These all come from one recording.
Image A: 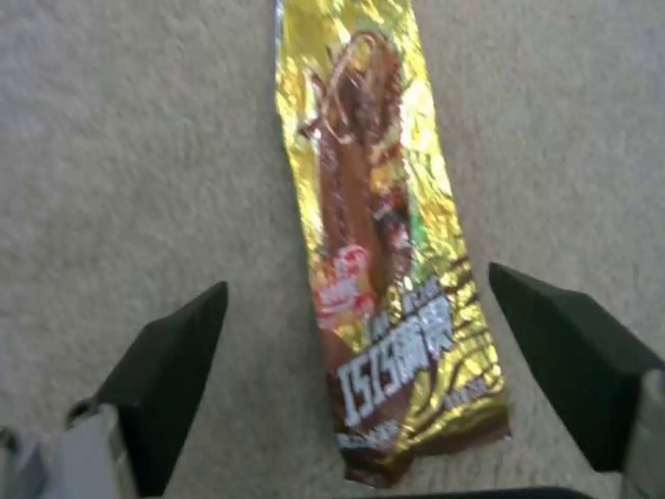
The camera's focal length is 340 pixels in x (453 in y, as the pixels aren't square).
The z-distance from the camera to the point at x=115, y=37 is 14.5 centimeters.
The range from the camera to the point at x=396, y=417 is 13.0 centimeters.
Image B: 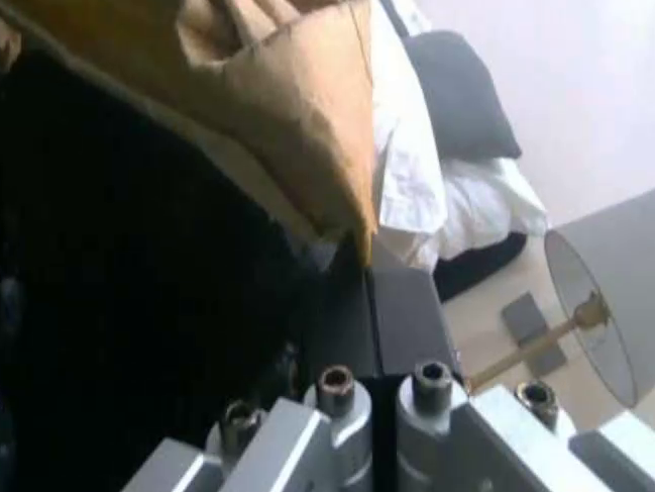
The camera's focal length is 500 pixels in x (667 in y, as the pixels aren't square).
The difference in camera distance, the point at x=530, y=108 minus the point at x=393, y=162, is 65.6 centimeters.
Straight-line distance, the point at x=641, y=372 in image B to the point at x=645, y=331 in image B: 6.3 centimeters.
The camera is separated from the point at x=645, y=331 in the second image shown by 96.6 centimeters.
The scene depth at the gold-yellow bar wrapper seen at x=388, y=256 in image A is 13.7 centimeters.
